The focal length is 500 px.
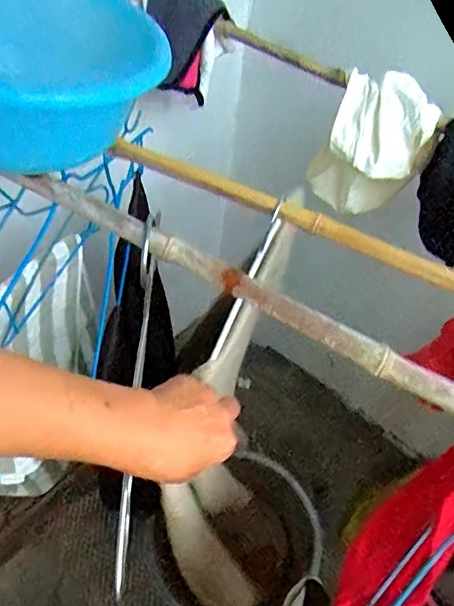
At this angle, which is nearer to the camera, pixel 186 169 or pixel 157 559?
pixel 186 169

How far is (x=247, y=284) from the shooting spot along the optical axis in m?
0.377

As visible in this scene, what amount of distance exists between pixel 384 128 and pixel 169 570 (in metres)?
0.980

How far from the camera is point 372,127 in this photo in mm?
622

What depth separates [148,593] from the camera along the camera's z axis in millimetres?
1065

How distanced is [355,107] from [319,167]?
128 mm

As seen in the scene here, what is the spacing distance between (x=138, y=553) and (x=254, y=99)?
99.7 cm

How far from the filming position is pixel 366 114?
2.058 ft

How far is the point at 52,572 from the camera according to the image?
3.366 feet

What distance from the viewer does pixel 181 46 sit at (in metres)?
0.672

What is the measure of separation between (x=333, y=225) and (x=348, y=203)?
298 millimetres

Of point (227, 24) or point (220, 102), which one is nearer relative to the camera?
point (227, 24)

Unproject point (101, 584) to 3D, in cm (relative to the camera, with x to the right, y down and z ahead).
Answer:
(-26.1, 58.4, 104.3)

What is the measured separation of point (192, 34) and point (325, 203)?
11.90 inches

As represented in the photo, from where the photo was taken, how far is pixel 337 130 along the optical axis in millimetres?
642

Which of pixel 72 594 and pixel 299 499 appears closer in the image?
pixel 72 594

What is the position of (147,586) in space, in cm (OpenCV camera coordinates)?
(-16.9, 60.1, 106.9)

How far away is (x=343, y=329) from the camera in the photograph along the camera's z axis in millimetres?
375

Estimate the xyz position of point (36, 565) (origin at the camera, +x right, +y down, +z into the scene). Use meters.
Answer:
(-0.390, 0.536, 1.025)

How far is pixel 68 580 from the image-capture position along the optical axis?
1033 mm

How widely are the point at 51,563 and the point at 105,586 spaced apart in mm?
123

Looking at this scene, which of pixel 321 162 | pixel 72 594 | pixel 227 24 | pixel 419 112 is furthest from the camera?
pixel 72 594

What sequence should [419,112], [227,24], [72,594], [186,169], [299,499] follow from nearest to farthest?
[186,169], [419,112], [227,24], [72,594], [299,499]
